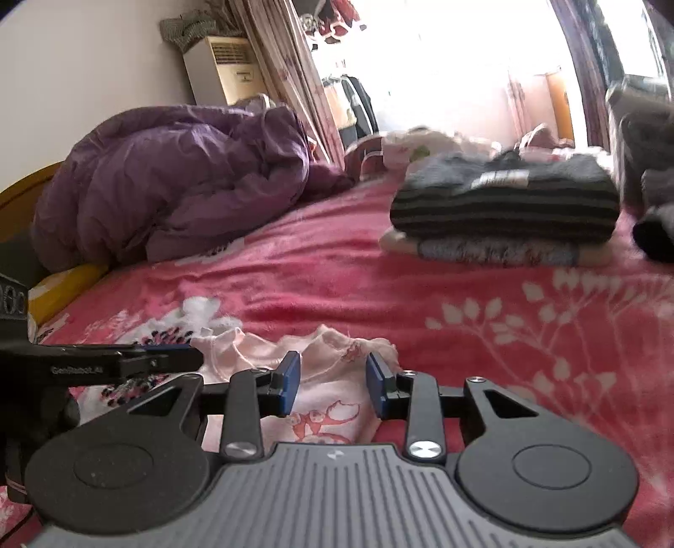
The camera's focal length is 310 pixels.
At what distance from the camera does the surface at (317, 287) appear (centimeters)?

29.0 centimeters

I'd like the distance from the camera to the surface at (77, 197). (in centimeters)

61.4 centimeters

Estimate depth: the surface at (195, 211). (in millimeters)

604 millimeters

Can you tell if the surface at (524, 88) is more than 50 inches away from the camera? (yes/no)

Yes

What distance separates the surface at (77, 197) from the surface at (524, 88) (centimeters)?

346.3 centimeters

